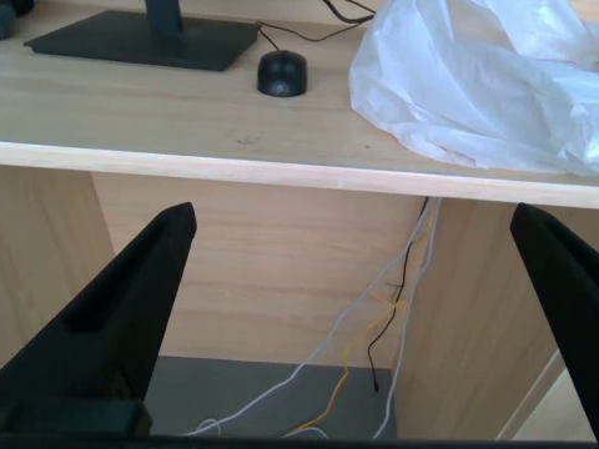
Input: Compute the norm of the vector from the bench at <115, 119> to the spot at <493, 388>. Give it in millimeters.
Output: about 576 millimeters
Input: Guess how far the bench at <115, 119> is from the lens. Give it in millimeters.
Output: about 351 millimeters
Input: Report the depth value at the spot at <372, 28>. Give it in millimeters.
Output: about 336 millimeters
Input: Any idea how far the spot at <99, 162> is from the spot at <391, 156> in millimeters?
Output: about 221 millimeters
